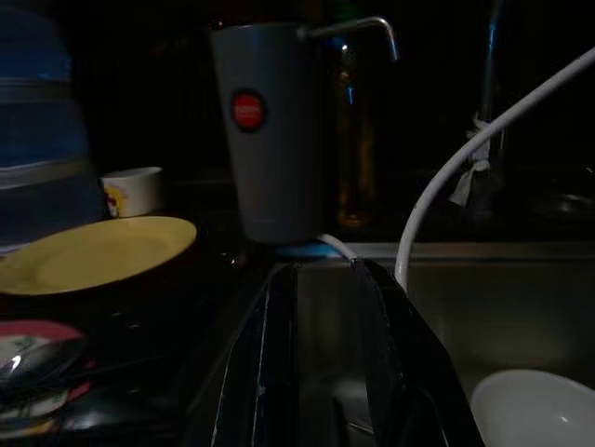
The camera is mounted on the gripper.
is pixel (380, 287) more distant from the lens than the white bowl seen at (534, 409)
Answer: No
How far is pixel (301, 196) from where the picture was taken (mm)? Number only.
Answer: 436
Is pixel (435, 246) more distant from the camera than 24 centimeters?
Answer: Yes
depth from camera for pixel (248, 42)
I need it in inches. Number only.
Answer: 15.0
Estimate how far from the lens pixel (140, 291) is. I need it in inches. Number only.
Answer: 14.1
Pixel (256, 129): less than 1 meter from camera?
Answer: Yes
